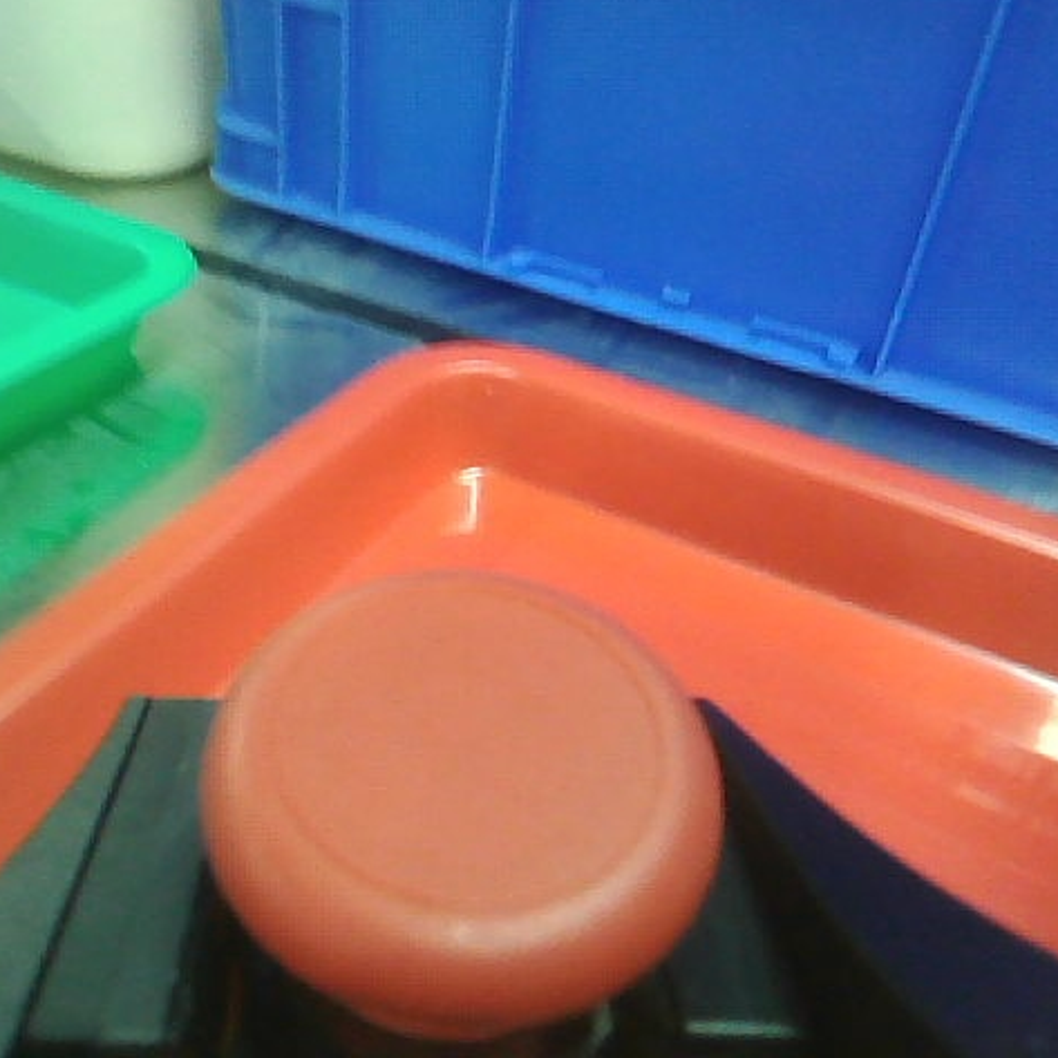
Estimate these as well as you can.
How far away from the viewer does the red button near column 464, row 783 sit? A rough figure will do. Its depth is about 0.08 m.
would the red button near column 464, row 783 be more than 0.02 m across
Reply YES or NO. YES.
